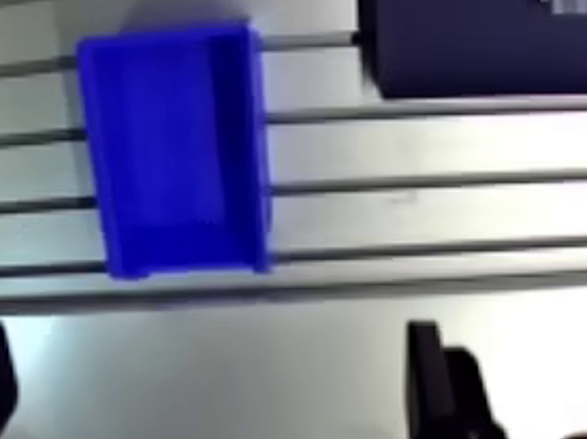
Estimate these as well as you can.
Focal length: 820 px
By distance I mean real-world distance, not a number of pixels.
Prompt: Could you work out the distance between point (250, 301) and point (489, 45)?
Response: roughly 24.2 centimetres

Prompt: Tell me the distance between point (363, 250) and point (289, 158).
Response: roughly 8.5 centimetres

Prompt: what depth is point (289, 158) at
Response: roughly 55.1 centimetres

Prompt: Depth-wise, point (261, 365) or point (489, 45): which comes first?
Response: point (489, 45)

Prompt: Estimate how far from the lens point (148, 24) is.
Response: roughly 52.4 centimetres

Prompt: How far into the scene is point (363, 250), counting from the camera?
Response: roughly 57.5 centimetres

Prompt: How far away does point (250, 301) sit from the point where this was shot?
Response: roughly 58.0 centimetres

